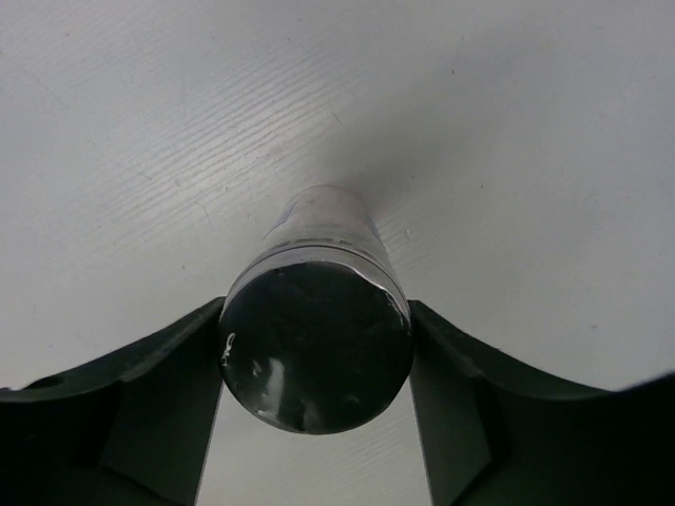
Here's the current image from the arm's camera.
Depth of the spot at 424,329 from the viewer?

Around 11.5 centimeters

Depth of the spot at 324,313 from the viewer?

Around 10.9 centimeters

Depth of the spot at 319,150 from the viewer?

Around 24.1 centimeters

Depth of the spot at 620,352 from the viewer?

Around 28.8 centimeters

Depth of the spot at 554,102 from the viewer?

Around 23.8 centimeters

